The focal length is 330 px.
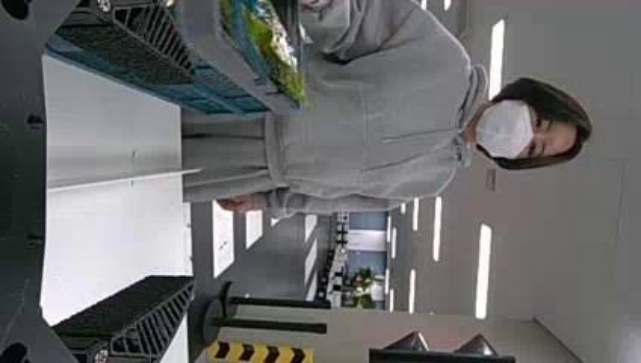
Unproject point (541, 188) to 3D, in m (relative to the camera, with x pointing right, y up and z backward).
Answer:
(1.943, -0.073, -2.856)

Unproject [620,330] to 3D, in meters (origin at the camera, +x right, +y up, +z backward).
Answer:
(1.824, -0.917, -1.983)

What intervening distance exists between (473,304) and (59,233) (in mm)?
4904

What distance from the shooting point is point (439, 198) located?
20.704 ft

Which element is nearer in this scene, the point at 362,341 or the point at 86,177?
the point at 86,177

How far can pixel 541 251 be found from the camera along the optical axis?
2.828 meters

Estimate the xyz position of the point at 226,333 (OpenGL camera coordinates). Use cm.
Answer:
(-75.2, -122.2, -259.2)

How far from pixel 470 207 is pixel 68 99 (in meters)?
4.894

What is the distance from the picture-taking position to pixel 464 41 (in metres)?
4.918

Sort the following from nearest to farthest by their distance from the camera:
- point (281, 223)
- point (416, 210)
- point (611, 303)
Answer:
point (611, 303) < point (281, 223) < point (416, 210)

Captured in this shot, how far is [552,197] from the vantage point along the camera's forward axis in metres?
2.689

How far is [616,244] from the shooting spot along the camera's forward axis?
80.04 inches

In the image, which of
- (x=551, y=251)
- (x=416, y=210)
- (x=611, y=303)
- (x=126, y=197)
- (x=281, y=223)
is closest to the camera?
(x=126, y=197)

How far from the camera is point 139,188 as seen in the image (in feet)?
1.697

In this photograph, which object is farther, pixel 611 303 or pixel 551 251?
pixel 551 251

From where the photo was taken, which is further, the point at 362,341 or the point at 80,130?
the point at 362,341

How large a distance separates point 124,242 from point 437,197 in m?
6.564

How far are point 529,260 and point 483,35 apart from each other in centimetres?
291.3

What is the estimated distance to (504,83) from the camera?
11.892 ft

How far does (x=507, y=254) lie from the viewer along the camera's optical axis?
3448 millimetres

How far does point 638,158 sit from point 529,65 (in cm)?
156.9

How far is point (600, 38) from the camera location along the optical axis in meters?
2.221

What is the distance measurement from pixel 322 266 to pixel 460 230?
622.3 cm
